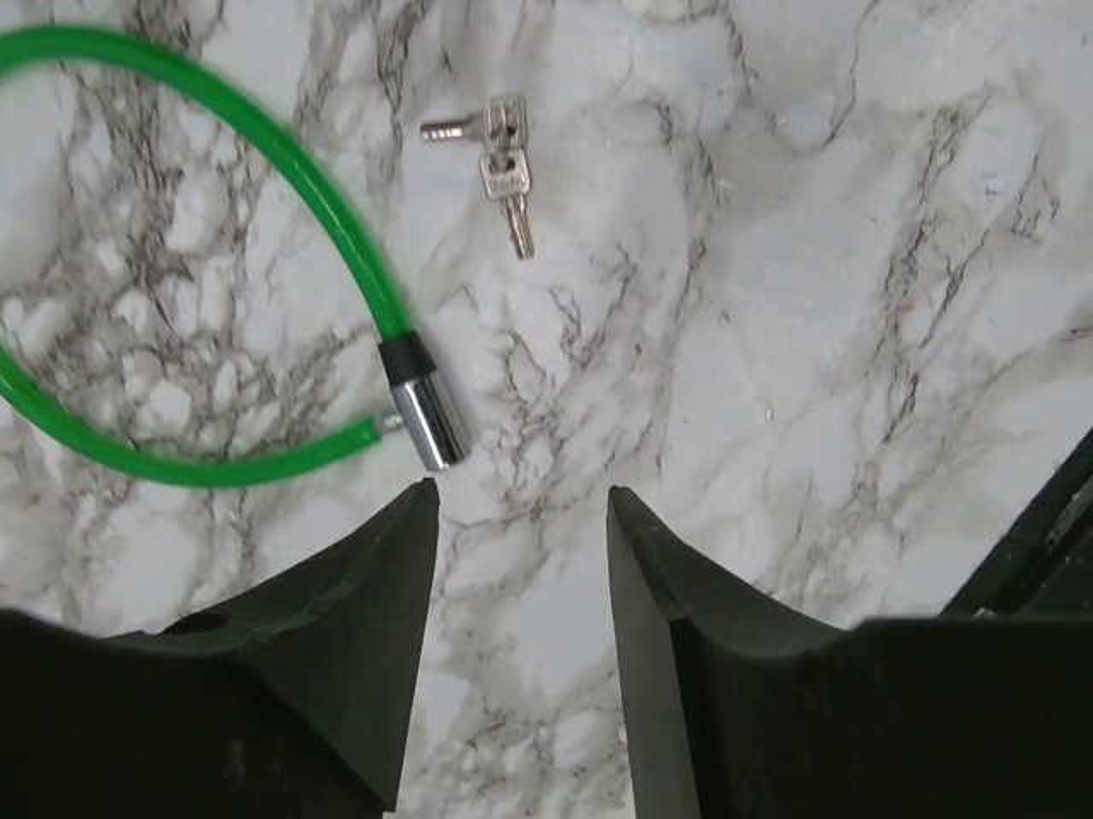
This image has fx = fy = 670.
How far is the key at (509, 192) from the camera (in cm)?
25.2
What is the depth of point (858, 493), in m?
0.28
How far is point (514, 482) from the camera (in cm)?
30.1
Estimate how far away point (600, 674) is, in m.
0.33
